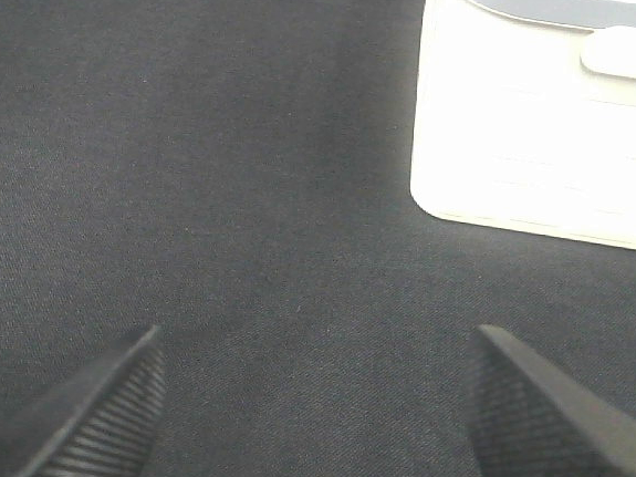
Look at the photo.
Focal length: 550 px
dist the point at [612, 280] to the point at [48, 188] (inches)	18.7
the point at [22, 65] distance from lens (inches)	22.4
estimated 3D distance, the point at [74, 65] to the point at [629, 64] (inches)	20.0
